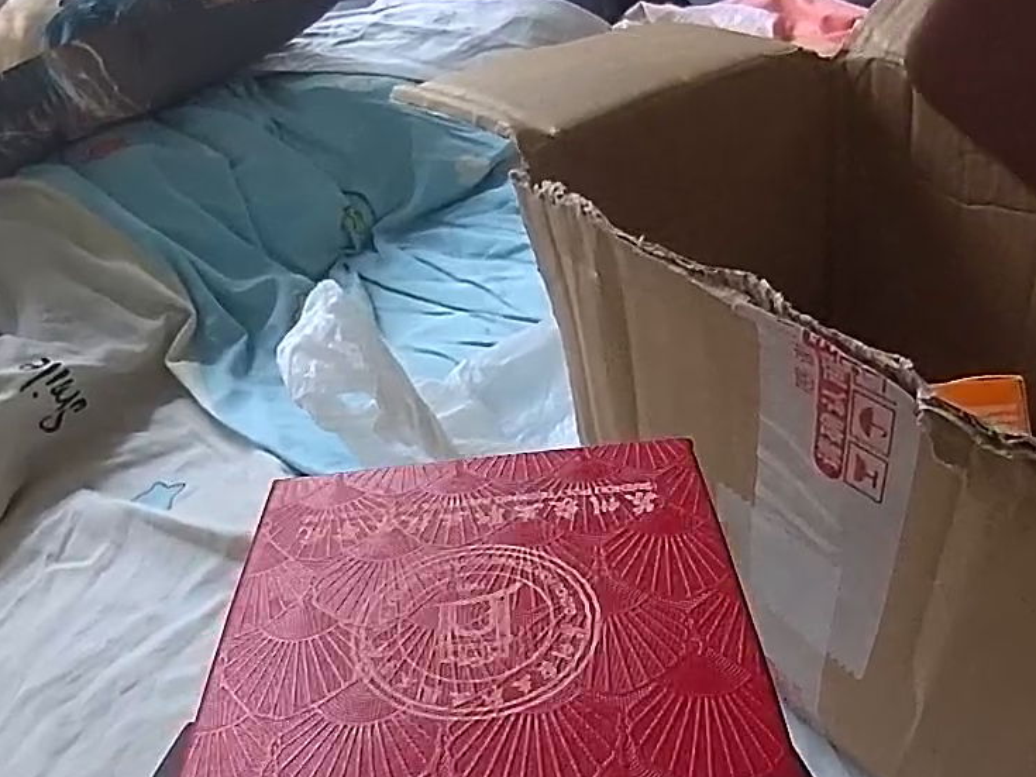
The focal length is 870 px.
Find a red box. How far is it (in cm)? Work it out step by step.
Location: (488, 700)
Edges: (195, 731), (769, 674)
Span in the image = sqrt((769 - 195)^2 + (731 - 674)^2) = 577 px
Real span ≈ 6.6 cm
Distance = focal length * real span / span in the image = 870 * 6.6 / 577 = 10.0 cm
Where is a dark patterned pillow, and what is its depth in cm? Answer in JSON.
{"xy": [65, 51], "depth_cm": 48.0}
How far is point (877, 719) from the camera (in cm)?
21.6
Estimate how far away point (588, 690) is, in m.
0.094
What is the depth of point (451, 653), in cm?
10.1
